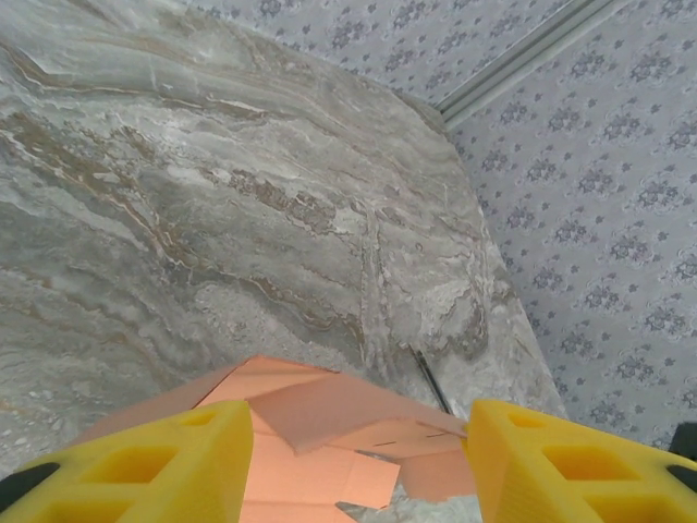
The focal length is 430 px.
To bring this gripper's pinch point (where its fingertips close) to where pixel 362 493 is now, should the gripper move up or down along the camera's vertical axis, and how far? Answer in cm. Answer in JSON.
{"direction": "down", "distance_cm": 14.2}

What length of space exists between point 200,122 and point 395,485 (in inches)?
14.06

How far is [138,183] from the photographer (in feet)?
1.017

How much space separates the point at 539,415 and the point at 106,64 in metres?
0.385

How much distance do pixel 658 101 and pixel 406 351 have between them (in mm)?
533

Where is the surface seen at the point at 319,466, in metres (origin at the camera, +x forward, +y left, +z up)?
(0.300, 0.024, -0.144)

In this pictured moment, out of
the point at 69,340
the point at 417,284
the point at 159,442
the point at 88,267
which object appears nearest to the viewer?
the point at 159,442

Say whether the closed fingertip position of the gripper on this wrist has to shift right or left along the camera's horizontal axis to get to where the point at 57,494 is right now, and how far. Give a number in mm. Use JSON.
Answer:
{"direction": "left", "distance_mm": 41}

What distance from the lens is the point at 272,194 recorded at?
0.400 m

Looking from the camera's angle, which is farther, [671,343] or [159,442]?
[671,343]

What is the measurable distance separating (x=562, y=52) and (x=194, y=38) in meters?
0.588

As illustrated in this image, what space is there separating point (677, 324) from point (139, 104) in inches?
28.63

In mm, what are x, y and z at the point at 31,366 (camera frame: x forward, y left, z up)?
(226, 172, -56)

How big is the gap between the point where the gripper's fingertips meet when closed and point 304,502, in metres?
0.247

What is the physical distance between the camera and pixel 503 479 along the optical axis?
0.072 m

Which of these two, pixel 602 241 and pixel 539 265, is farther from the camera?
pixel 539 265

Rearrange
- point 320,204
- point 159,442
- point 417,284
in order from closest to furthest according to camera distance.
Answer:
point 159,442 < point 320,204 < point 417,284

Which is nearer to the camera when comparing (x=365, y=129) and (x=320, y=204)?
(x=320, y=204)

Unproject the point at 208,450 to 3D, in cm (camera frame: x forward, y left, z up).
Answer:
(6.9, 2.4, -3.1)

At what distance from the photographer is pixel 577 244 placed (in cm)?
69.5

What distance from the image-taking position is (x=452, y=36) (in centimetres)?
63.9

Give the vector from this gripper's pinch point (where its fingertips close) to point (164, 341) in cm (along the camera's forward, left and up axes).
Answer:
(18.6, 12.5, -1.7)

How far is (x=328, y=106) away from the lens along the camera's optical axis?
0.527 metres

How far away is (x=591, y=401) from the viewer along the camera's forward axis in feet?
2.259

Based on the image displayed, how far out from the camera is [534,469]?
0.204ft

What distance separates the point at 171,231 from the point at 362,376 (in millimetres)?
203

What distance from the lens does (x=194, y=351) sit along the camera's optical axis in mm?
290
